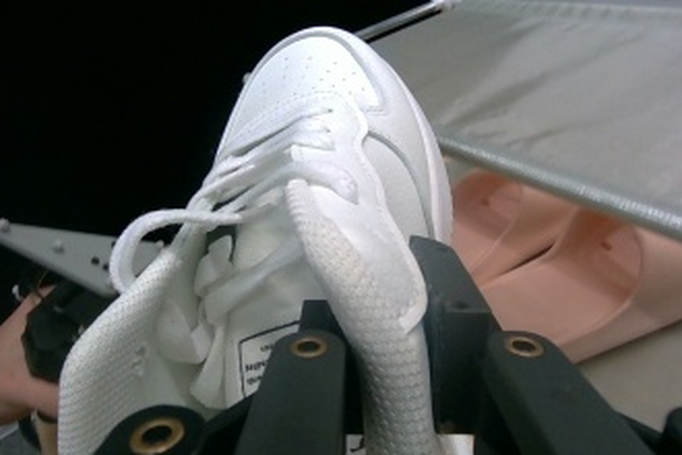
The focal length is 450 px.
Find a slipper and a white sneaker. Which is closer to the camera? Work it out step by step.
Slipper: at (616, 282), depth ≈ 36.6 cm
White sneaker: at (325, 183), depth ≈ 10.5 cm
Comparison: 10.5 < 36.6
Closer: white sneaker
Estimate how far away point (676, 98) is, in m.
0.27
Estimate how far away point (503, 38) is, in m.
0.39
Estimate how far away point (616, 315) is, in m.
0.33
